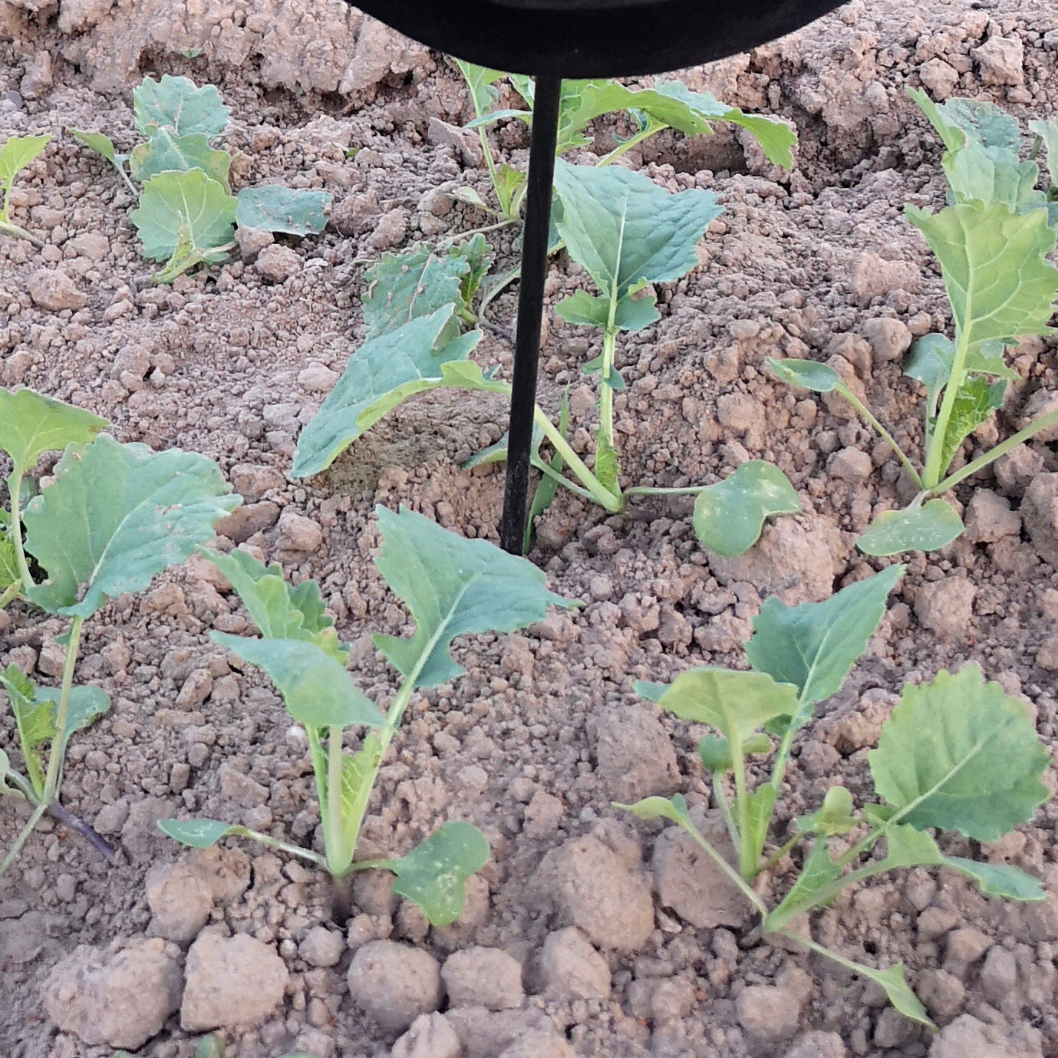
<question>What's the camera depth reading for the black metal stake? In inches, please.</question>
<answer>Somewhere near 22.8in.</answer>
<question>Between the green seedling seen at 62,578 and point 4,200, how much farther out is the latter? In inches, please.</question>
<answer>By about 8.2in.</answer>
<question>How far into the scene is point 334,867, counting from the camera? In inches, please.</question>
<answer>Somewhere near 22.0in.</answer>
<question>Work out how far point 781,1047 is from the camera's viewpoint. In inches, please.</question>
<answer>21.0in or so.</answer>
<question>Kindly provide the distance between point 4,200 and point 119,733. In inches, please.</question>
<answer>My estimate is 9.4in.</answer>
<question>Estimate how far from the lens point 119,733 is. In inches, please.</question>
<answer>It's roughly 24.1in from the lens.</answer>
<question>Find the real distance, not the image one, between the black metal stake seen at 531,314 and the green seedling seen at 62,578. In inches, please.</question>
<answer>About 5.0in.</answer>
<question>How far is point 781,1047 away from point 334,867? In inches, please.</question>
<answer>Around 4.1in.</answer>
